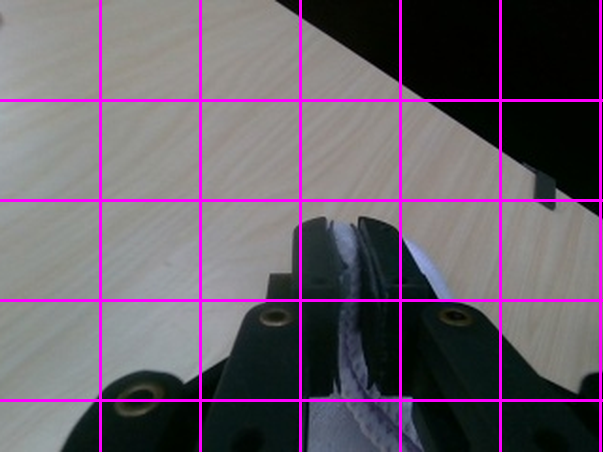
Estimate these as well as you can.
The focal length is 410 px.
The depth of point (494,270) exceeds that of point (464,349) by 24 cm.
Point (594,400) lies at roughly 5 cm from the camera.
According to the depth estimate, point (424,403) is 7 cm from the camera.
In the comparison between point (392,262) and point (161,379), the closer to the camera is point (161,379).
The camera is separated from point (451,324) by 7 cm.
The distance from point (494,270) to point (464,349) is 27 cm.
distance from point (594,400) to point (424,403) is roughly 3 cm
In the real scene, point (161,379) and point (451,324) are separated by 5 cm, point to point.
